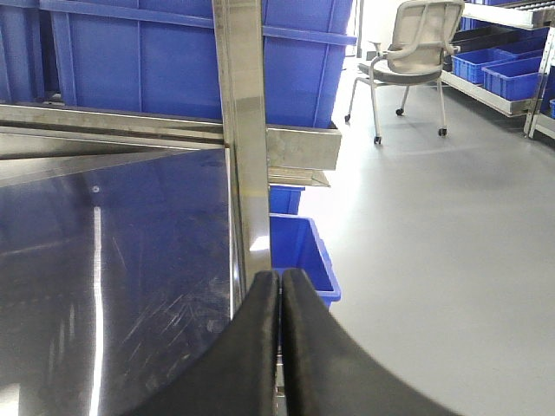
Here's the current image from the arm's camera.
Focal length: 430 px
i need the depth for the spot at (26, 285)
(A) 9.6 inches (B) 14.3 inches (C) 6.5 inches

B

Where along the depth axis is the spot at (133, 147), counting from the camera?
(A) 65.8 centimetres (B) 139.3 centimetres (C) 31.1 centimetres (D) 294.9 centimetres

A

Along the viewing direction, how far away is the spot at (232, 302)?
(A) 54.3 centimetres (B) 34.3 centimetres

B

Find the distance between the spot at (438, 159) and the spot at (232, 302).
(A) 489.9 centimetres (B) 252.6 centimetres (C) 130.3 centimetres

B

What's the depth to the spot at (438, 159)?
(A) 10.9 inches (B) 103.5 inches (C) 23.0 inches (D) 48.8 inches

B

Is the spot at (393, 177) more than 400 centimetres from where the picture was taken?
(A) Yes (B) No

B

